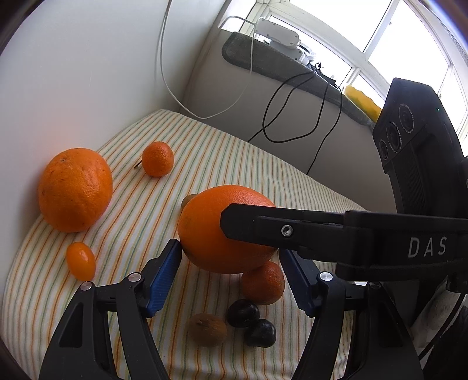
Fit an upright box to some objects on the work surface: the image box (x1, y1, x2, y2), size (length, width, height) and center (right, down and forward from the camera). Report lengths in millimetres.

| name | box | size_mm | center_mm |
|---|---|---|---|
| black round fruit | [244, 319, 276, 348] | [22, 22, 19] | [18, 109, 104] |

